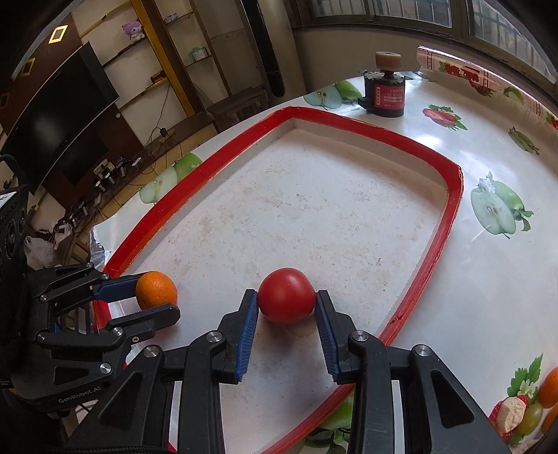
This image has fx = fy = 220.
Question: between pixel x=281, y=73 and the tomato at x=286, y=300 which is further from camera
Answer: pixel x=281, y=73

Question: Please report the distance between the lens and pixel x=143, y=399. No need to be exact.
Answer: 0.04 m

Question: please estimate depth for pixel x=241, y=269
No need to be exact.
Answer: 0.15 m

